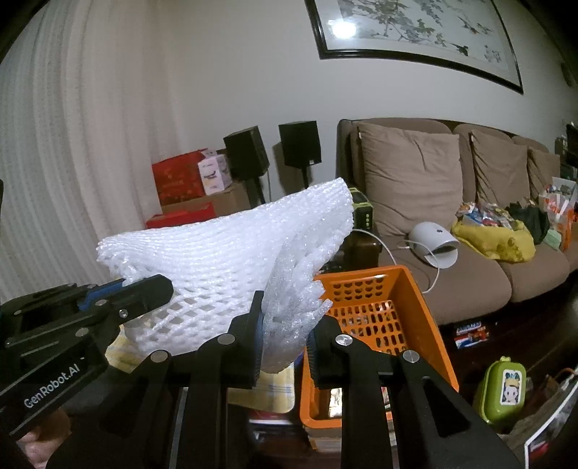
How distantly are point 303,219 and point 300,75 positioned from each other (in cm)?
118.3

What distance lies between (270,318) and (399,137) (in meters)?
1.046

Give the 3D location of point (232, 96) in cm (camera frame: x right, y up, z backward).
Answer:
(-28.3, 79.0, -102.7)

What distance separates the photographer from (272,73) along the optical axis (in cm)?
95.7

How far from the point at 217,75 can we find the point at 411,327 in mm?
1394

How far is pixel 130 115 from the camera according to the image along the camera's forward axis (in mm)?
672

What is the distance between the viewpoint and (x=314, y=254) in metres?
0.096

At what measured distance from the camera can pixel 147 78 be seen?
2.407 feet

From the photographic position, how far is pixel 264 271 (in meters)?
0.140

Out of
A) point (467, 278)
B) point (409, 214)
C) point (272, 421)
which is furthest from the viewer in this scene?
point (409, 214)

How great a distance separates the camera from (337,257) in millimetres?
732

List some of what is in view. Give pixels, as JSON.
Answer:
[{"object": "orange basket", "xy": [430, 313]}]

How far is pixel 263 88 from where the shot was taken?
1.003m

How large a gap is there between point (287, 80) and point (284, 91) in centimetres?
7.0

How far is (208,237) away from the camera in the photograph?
153 millimetres

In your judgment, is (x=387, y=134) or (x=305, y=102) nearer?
(x=387, y=134)

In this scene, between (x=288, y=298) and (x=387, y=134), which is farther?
(x=387, y=134)

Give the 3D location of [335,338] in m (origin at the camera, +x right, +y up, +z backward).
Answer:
(0.020, -0.038, -0.077)
